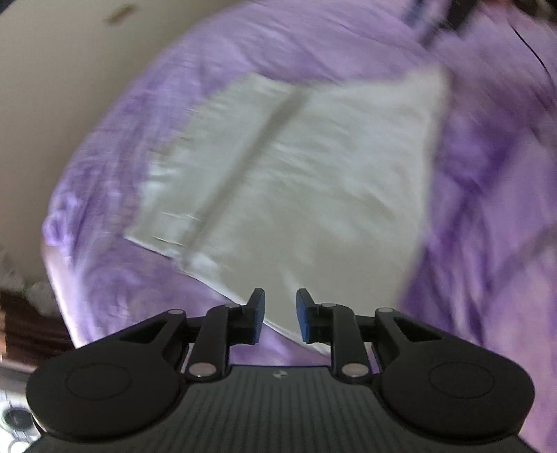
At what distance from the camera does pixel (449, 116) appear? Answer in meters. Pixel (449, 116) appears at a camera distance of 0.274 m.
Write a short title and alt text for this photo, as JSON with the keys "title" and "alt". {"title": "Gripper Over Fabric", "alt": "A black two-fingered gripper reaches over a pale piece of cloth on purple fabric with a light pattern."}
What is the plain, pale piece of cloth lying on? Purple patterned fabric
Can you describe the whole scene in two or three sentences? A black gripper with two fingers reaches in from the bottom of the view. Ahead of it, a plain, pale piece of cloth lies on rumpled purple fabric with a lighter, blurry pattern. A smooth, pale curved surface and some dark areas can be seen on the left.
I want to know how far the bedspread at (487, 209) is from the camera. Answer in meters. Measured from the camera, the bedspread at (487, 209) is 0.211 m away.
